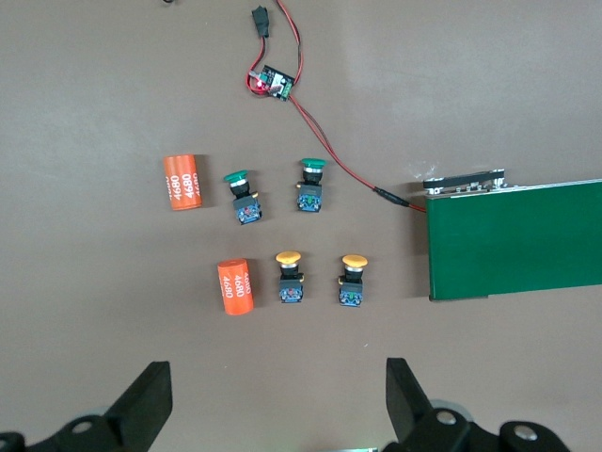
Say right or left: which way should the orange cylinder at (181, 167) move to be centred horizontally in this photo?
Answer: Right
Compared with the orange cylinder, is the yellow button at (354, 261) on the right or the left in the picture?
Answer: Right
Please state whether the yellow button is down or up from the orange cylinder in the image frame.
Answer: Down
